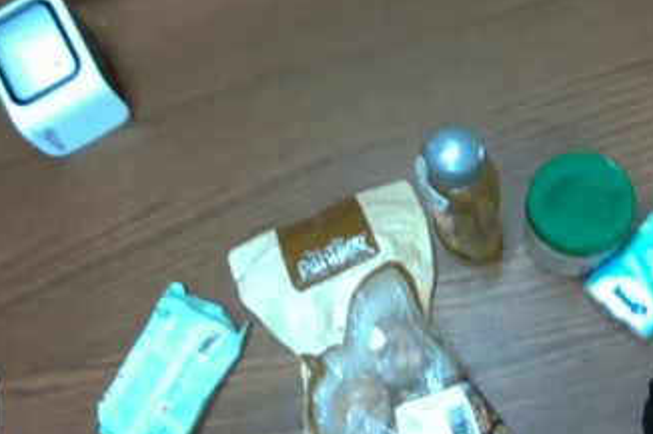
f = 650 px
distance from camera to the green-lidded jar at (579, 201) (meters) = 0.41
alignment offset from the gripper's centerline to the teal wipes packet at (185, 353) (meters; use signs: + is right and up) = (-0.12, -0.27)
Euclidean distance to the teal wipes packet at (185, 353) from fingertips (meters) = 0.43
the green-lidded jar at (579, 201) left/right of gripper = right
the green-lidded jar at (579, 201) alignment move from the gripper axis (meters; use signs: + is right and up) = (0.15, -0.12)
